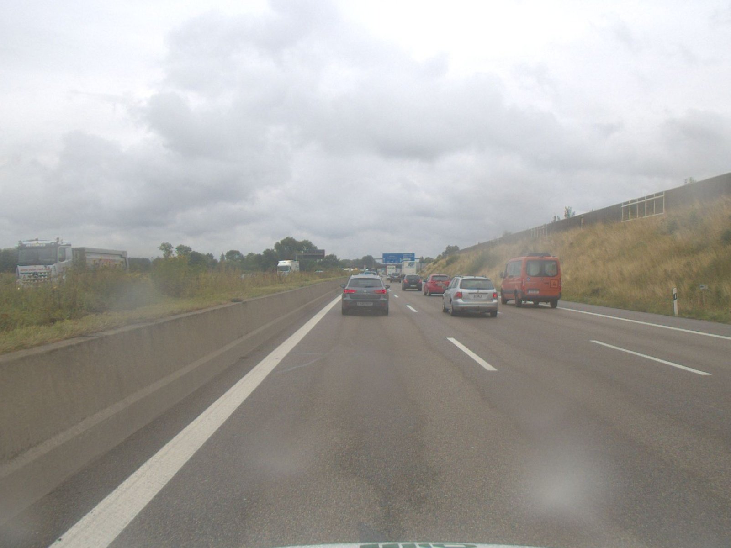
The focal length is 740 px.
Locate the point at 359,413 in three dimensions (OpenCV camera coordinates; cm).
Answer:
(-7, 146, 812)

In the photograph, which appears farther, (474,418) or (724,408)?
(724,408)

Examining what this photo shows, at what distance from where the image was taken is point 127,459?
604cm

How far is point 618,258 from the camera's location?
188 feet

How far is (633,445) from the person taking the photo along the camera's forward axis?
6.73 m

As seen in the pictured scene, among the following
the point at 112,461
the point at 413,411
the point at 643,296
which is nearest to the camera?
the point at 112,461

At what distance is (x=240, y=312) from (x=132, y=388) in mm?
6506

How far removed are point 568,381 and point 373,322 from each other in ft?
41.8

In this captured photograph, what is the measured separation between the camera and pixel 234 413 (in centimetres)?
804

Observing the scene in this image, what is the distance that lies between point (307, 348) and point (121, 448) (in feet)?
28.4

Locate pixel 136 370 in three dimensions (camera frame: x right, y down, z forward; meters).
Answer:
(-2.25, 0.90, 7.33)

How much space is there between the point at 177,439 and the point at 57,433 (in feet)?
4.80

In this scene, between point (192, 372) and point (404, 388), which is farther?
point (404, 388)

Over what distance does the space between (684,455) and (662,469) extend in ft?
2.26

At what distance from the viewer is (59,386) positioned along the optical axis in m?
5.46

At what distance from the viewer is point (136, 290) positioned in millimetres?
12938

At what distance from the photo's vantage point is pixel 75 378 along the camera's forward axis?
19.0 ft

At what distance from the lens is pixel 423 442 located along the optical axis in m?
6.70

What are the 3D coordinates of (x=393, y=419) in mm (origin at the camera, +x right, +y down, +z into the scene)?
(295, 1474, 7824)

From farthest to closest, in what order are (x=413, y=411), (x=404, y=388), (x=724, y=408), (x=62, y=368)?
(x=404, y=388), (x=724, y=408), (x=413, y=411), (x=62, y=368)

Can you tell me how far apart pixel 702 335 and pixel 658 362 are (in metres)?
6.90

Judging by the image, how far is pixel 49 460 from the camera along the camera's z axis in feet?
16.8

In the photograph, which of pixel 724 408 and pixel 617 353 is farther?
pixel 617 353
